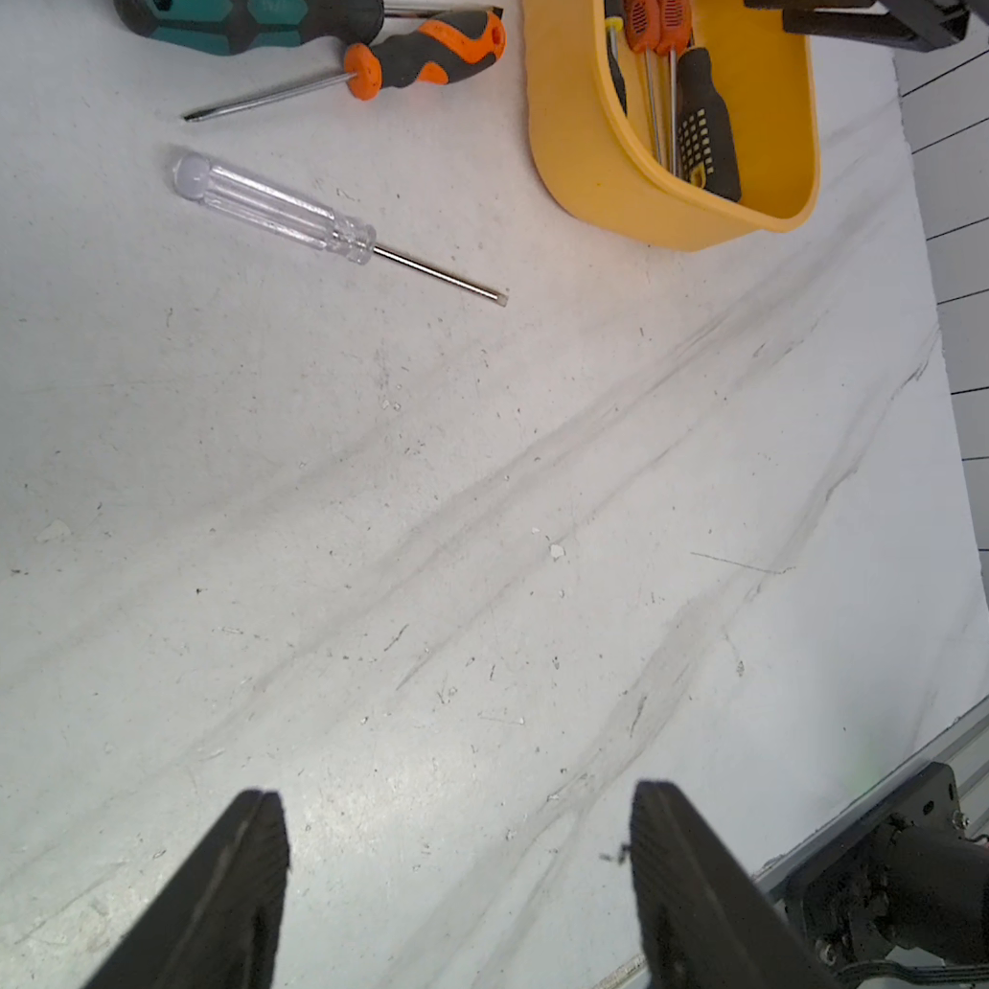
If a flashlight at the green screwdriver located at column 253, row 3 were aimed straight at the orange screwdriver located at column 425, row 51, which way across the photo would its beam point, left or right?

right

A curtain drawn across the picture starting from the right side would cover which first, the green screwdriver located at column 253, row 3 or the orange screwdriver located at column 425, row 51?

the orange screwdriver

